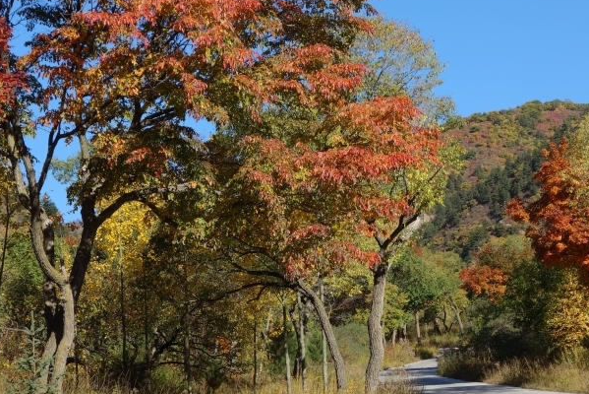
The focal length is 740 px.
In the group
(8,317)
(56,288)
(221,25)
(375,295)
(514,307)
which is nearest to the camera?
(221,25)

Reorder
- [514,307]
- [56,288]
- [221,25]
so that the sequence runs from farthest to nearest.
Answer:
[514,307], [56,288], [221,25]

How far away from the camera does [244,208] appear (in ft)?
39.3

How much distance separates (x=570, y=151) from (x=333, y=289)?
21490 millimetres

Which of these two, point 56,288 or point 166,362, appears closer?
point 56,288

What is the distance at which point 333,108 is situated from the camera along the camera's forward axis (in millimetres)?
12846

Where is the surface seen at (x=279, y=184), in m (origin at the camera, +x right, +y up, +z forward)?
(-0.22, 0.19, 11.53)

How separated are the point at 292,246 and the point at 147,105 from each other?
3.23 m

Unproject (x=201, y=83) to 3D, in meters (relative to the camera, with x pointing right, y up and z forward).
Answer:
(-1.34, 1.64, 11.03)

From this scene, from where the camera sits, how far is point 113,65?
37.1 ft

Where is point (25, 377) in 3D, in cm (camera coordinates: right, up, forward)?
(-382, -258, 1090)

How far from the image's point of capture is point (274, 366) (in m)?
29.5

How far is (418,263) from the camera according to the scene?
65124 millimetres

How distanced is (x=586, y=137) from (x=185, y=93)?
39297mm

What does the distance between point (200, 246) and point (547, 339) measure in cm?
2011

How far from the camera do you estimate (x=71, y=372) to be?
63.9ft

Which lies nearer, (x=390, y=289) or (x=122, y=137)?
(x=122, y=137)

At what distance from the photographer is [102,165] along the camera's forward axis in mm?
12669

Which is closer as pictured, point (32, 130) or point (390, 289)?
point (32, 130)

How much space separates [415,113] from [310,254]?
120 inches

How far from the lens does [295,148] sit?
39.3 feet

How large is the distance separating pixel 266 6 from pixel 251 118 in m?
2.01

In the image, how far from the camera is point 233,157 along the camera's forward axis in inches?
502
